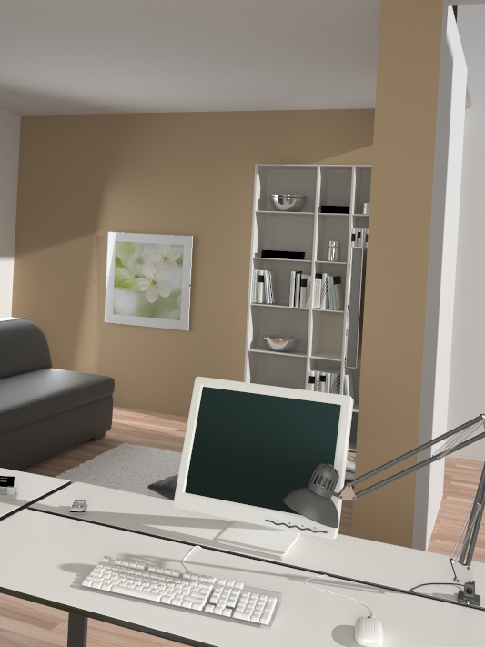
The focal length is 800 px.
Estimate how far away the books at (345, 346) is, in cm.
612.0
